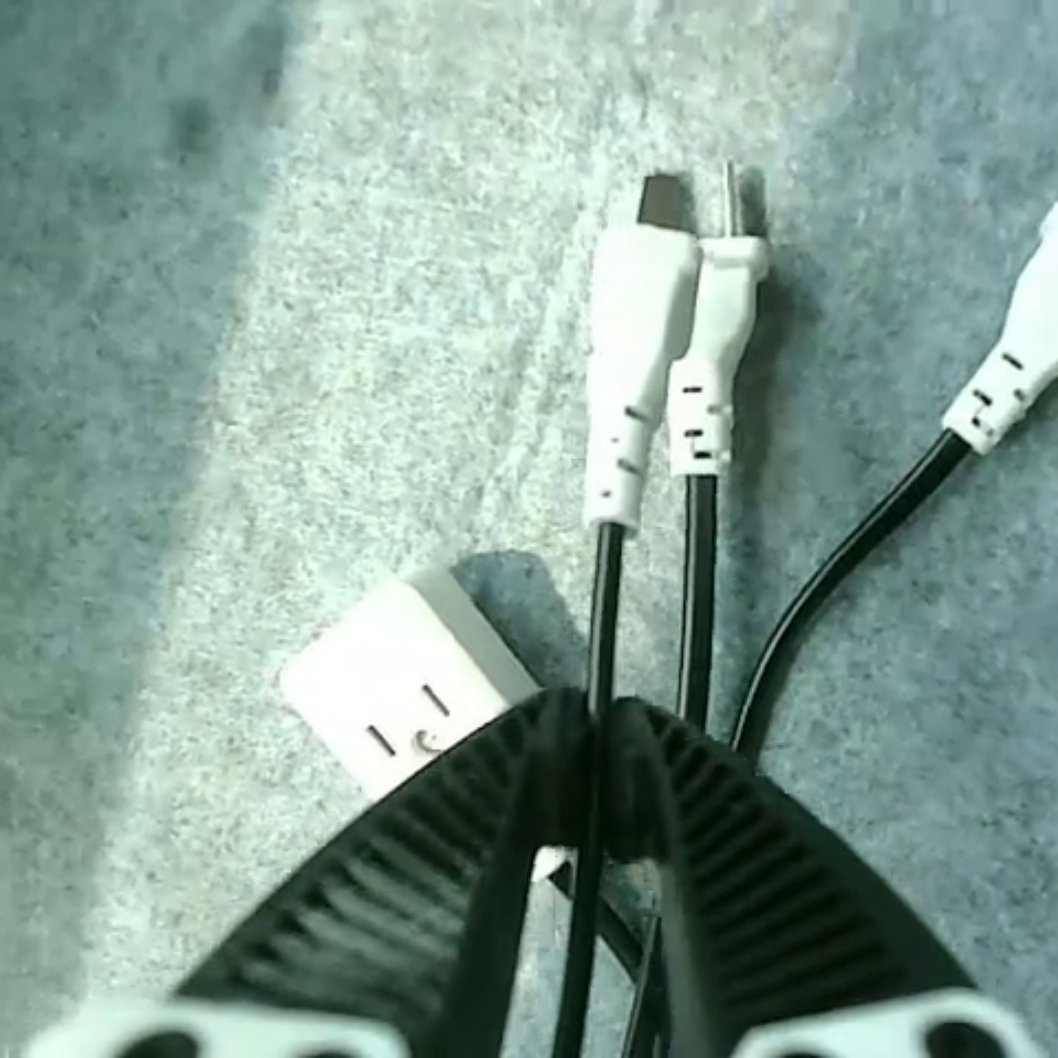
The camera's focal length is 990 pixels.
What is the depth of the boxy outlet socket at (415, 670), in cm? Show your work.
Physical size ≈ 3.4 cm
Edges: (324, 742), (484, 617)
Size in the image = sqrt((484 - 324)^2 + (742 - 617)^2) = 203 px
Distance from the camera = focal length * physical size / size in the image = 990 * 3.4 / 203 = 16.6 cm
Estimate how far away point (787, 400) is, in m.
0.179
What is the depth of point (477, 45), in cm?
18.8
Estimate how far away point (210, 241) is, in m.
0.201
